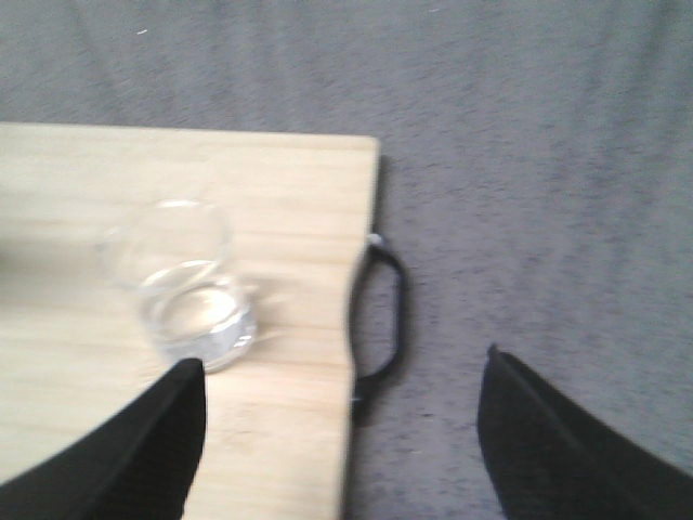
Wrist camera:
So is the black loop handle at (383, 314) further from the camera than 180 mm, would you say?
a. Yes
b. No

a. Yes

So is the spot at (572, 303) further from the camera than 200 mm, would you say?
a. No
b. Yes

b. Yes

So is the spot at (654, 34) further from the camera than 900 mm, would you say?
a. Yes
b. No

b. No

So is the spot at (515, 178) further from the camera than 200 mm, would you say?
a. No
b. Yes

b. Yes

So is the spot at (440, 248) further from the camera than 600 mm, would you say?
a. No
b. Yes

a. No

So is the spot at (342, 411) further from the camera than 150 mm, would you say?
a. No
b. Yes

b. Yes

